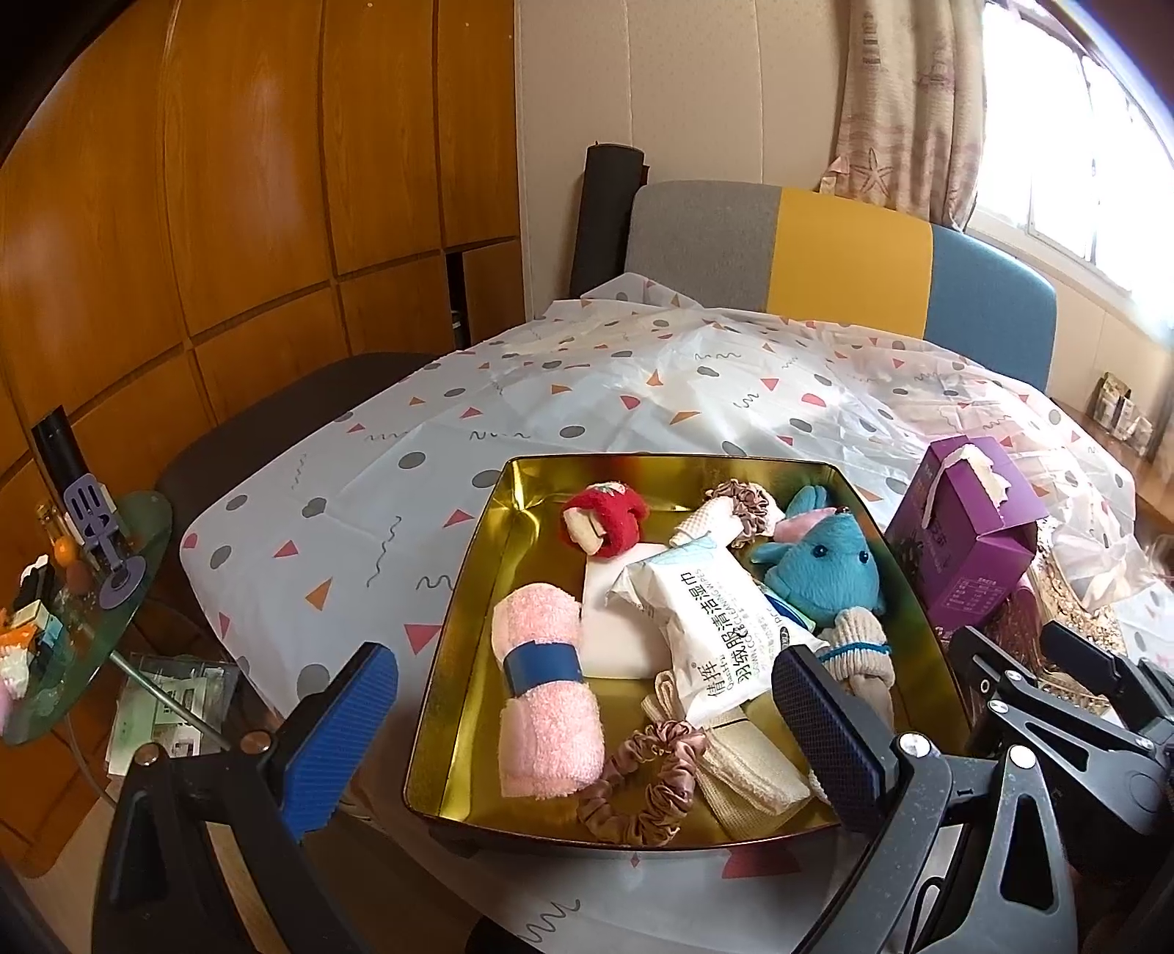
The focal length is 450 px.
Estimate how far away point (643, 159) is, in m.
1.002
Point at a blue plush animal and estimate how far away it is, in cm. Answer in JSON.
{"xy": [825, 574], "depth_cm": 24.0}
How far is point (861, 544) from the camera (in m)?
0.249
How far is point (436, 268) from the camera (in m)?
1.094
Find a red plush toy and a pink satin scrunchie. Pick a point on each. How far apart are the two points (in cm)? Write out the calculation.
Red plush toy: at (601, 518), depth ≈ 28.0 cm
Pink satin scrunchie: at (674, 740), depth ≈ 18.2 cm
Difference across the image ≈ 10.3 cm
Depth difference = 28.0 - 18.2 = 9.8 cm
Total distance = sqrt(difference across the image^2 + depth difference^2) = sqrt(10.3^2 + 9.8^2) = 14.2 cm
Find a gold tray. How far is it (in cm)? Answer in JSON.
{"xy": [515, 548], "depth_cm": 34.7}
